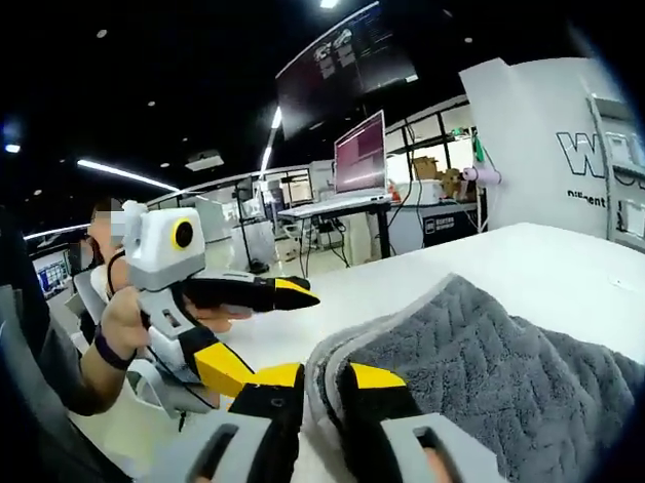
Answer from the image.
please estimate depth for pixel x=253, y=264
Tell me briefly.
Pixel x=253, y=264 sits 3.63 metres from the camera.

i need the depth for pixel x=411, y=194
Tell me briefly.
Looking through the camera, pixel x=411, y=194 is about 2.04 metres away.

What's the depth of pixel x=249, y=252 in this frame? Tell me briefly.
The depth at pixel x=249, y=252 is 3.63 metres.

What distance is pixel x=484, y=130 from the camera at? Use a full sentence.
The distance between the camera and pixel x=484, y=130 comes out to 1.78 metres.

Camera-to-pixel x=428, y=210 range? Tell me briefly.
The picture puts pixel x=428, y=210 at a depth of 1.93 metres.

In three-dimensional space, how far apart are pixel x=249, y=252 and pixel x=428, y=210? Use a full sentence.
The actual distance between pixel x=249, y=252 and pixel x=428, y=210 is close to 2.92 metres.

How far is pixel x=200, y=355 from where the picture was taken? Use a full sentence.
Relative to the camera, pixel x=200, y=355 sits at a depth of 0.09 metres.

